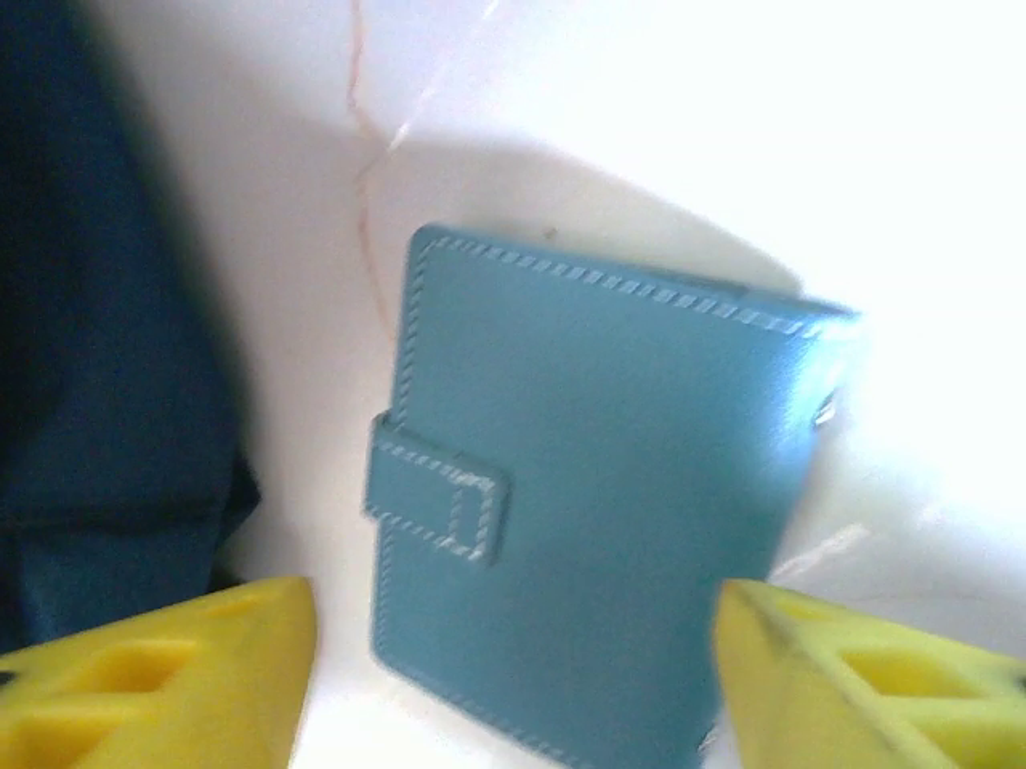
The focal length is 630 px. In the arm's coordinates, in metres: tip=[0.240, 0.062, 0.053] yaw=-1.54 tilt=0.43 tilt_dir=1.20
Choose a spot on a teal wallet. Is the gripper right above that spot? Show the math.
Teal wallet: pixel (593, 513)
Where the gripper would land: (567, 536)
Offset right in the image: about 0.004 m
Offset up in the image: about 0.006 m
Image right, in the arm's axes = (cos(yaw), sin(yaw)) = (cos(-1.54), sin(-1.54)) = (0.031, -1.000)
Image up, in the arm's axes = (-sin(yaw), cos(yaw)) = (1.000, 0.031)
Move = offset right * image right + offset up * image up = 0.004 * (0.031, -1.000) + 0.006 * (1.000, 0.031) = (0.006, -0.004) m
New position = tip + move = (0.240, 0.062) + (0.006, -0.004) = (0.246, 0.058) m
Length of the move = sqrt(0.006^2 + (-0.004)^2) = 0.007 m
Lined up (within 0.02 m)? 0.007 < 0.02, so yes
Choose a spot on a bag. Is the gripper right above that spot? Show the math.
Bag: pixel (96, 321)
Where the gripper would land: (567, 536)
Offset right in the image: about -0.102 m
Offset up in the image: about 0.033 m
Image right, in the arm's axes = (cos(yaw), sin(yaw)) = (cos(-1.54), sin(-1.54)) = (0.031, -1.000)
Image up, in the arm's axes = (-sin(yaw), cos(yaw)) = (1.000, 0.031)
Move = offset right * image right + offset up * image up = -0.102 * (0.031, -1.000) + 0.033 * (1.000, 0.031) = (0.030, 0.103) m
New position = tip + move = (0.240, 0.062) + (0.030, 0.103) = (0.270, 0.165) m
Length of the move = sqrt(0.030^2 + 0.103^2) = 0.107 m
Lined up (within 0.02 m)? 0.107 >= 0.02, so no
